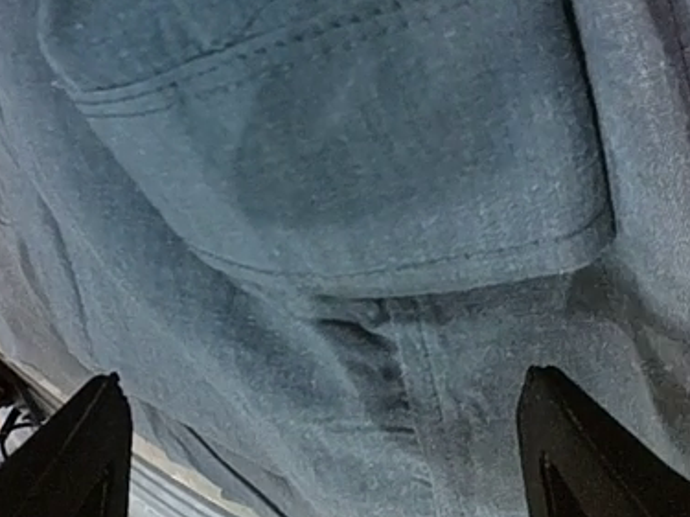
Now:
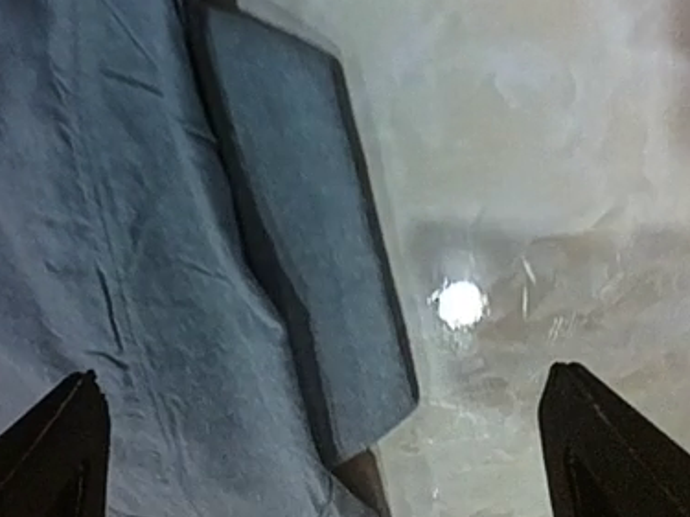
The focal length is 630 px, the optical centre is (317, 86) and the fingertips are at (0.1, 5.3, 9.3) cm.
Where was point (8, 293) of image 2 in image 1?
[145, 230]
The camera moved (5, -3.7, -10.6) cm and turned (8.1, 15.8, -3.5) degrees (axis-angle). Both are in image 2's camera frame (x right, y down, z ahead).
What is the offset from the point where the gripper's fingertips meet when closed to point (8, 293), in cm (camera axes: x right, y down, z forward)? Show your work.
Same point in image 1: (145, 230)
Lens distortion: too large to triangulate
Depth by eye ~ 24.2 cm
Right of the camera ~ -13.5 cm
Down from the camera ~ 9.1 cm
From the fingertips = (right, down, depth) - fingertips = (-13.5, 9.1, 24.2) - (0.1, 5.3, 9.3) = (-13.6, 3.8, 14.9) cm
Between the fingers? no
